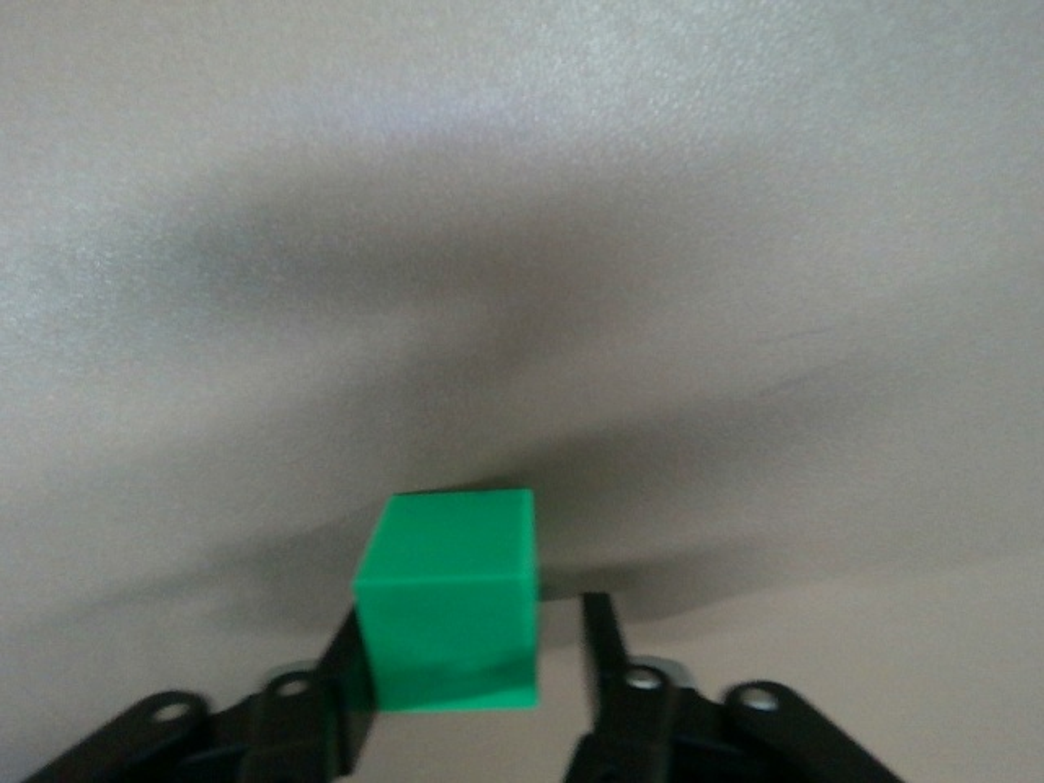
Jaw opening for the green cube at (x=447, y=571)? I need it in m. It's about 0.035 m across.
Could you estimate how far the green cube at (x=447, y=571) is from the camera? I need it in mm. I'd say 122 mm.
